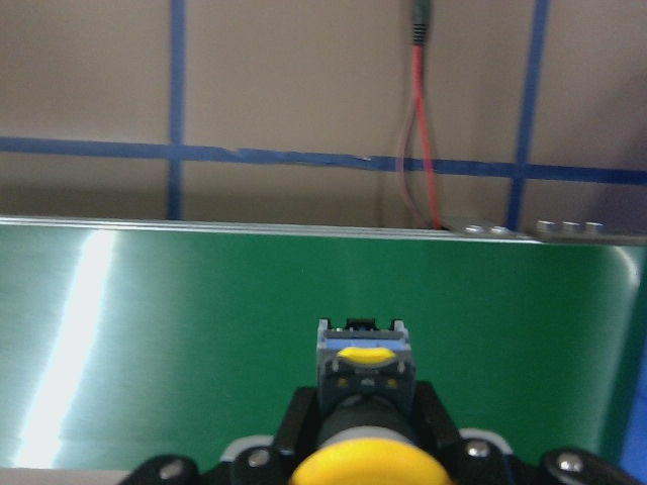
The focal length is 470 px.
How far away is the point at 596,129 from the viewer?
1.058ft

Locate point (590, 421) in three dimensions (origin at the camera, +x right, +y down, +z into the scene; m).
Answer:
(0.160, 0.108, 0.282)

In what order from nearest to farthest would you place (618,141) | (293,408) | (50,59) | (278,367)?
1. (293,408)
2. (278,367)
3. (50,59)
4. (618,141)

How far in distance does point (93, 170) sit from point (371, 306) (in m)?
0.209

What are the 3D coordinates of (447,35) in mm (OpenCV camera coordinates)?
(80, -136, 308)

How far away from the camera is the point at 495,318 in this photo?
0.885ft

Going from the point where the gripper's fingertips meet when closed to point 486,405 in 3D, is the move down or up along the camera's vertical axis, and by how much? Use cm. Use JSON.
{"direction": "down", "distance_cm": 3.9}

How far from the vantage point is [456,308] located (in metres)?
0.269

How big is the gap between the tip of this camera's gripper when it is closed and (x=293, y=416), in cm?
3.4

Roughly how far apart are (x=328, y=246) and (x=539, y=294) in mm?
124

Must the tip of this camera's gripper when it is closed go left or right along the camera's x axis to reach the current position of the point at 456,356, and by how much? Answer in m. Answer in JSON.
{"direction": "right", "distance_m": 0.064}

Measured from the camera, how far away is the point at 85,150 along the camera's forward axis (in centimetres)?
31.6

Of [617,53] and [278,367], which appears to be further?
[617,53]

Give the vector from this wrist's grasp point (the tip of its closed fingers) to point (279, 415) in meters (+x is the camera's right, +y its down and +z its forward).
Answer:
(-0.039, 0.045, 0.117)

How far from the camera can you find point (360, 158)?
0.322m

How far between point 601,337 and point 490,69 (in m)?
0.183

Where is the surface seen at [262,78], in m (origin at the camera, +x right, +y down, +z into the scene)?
(-0.042, -0.108, 0.310)

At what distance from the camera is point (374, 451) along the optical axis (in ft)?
0.366

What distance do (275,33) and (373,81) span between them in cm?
7.1

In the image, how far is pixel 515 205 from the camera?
0.331m

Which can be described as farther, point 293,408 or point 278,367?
point 278,367

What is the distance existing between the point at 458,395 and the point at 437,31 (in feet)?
0.756

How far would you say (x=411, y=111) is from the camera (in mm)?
317

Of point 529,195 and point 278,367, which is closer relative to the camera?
point 278,367

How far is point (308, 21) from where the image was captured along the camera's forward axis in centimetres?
30.4

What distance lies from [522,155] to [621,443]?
193mm

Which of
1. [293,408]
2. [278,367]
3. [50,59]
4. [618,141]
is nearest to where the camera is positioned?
[293,408]
